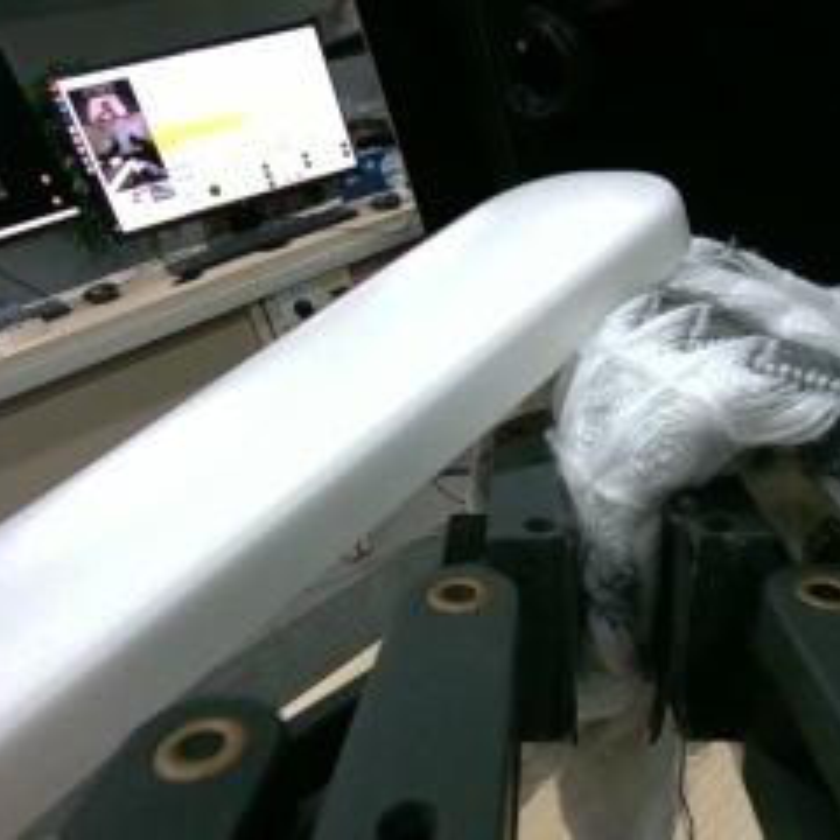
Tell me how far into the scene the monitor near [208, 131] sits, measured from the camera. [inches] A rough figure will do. 69
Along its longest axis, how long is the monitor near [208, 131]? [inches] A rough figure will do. 23
